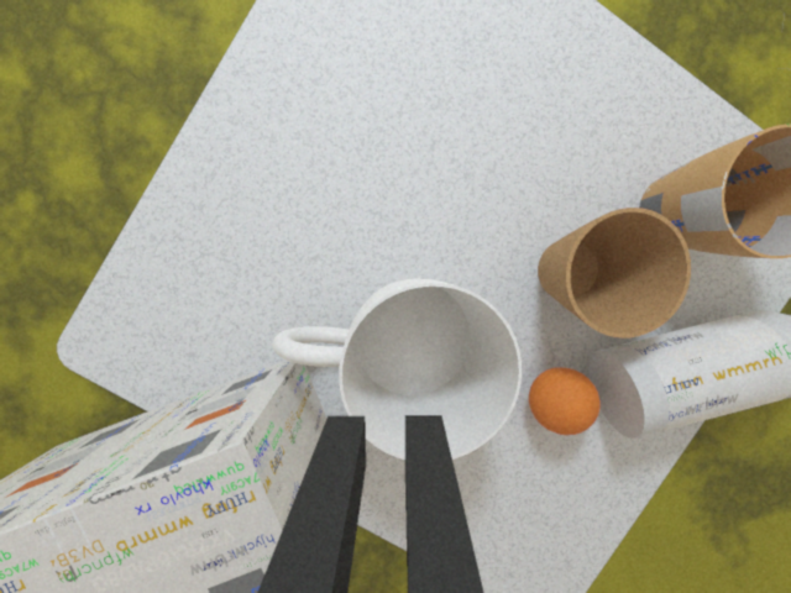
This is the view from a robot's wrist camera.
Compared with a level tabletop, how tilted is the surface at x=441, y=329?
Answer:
0°
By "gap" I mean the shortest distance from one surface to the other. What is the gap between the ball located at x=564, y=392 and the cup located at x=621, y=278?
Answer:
3.7 centimetres
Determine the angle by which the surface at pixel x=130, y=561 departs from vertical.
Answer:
90°
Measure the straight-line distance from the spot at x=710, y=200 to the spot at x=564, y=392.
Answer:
12.8 centimetres
